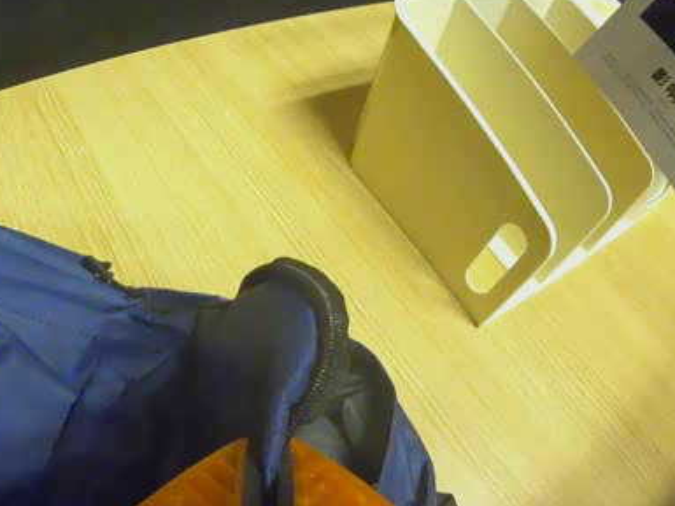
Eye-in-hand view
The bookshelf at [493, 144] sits 15.8 in from the camera.
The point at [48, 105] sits 20.4 in from the camera.
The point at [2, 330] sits 11.5 in from the camera.
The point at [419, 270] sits 20.9 in from the camera.
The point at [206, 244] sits 19.1 in from the camera.
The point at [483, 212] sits 17.6 in from the camera.
